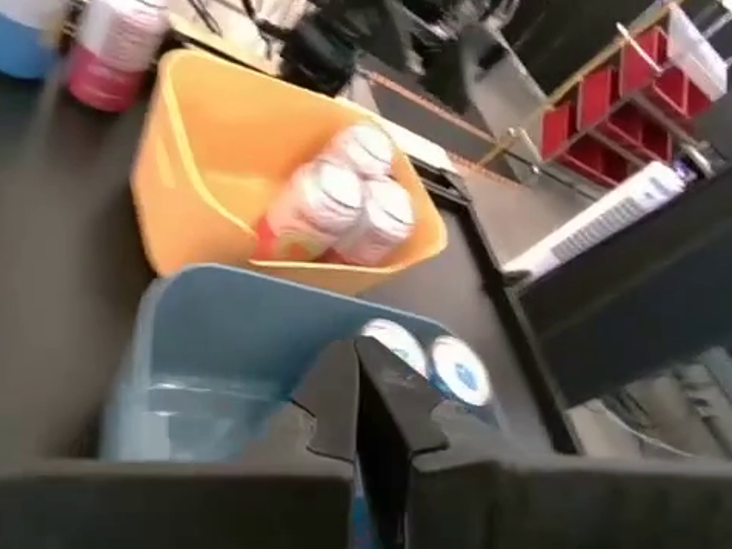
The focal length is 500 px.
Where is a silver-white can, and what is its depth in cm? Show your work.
Pixel: (392, 331)
Edge pixels: (368, 321), (427, 361)
Apparent size = √((427 - 368)² + (361 - 321)²) = 71 px
Real size ≈ 4.8 cm
Distance from the camera = focal length × real size / apparent size = 500 × 4.8 / 71 = 33.8 cm
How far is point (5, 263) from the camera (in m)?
0.350
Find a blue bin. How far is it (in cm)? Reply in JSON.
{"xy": [236, 326], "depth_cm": 33.2}
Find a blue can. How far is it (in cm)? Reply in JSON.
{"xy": [13, 20], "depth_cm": 40.0}
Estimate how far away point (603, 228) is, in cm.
229.6
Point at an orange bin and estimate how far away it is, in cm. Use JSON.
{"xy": [239, 125], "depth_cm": 48.4}
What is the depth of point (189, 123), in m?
0.455
